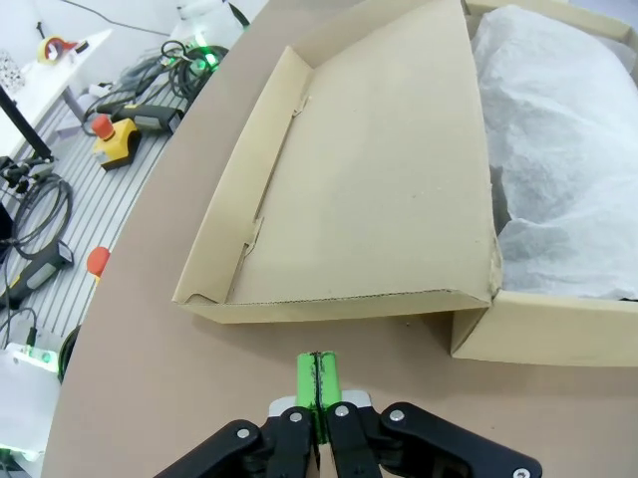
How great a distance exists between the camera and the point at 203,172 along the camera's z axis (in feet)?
1.225

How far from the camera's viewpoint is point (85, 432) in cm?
25.3

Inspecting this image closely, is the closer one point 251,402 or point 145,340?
point 251,402

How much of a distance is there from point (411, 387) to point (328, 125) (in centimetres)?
22.7

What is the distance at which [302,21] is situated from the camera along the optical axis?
0.514 metres

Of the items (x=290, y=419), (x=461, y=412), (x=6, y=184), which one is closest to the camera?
(x=290, y=419)

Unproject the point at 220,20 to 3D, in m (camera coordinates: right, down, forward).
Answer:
(-0.212, -0.499, 0.663)

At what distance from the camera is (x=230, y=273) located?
29.5 centimetres

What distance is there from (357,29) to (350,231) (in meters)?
0.277

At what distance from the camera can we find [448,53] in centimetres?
23.1

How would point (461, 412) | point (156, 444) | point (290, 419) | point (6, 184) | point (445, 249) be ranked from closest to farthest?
point (290, 419), point (445, 249), point (461, 412), point (156, 444), point (6, 184)

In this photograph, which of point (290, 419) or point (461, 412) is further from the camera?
point (461, 412)

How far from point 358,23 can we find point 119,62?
2141 mm

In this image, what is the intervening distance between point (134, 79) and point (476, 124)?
0.906m

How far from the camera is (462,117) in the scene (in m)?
0.191

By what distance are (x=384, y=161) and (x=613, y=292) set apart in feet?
0.518

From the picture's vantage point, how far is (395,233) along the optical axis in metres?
0.193

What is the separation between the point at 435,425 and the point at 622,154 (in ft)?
0.676

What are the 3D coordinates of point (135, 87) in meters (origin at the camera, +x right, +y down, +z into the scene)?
(-0.451, -0.399, 0.755)

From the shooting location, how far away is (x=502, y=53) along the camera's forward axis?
0.850ft

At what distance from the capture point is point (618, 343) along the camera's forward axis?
0.149 metres

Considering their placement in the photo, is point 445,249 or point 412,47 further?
point 412,47

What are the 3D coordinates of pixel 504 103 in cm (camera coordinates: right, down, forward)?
(14.6, -11.4, 24.2)
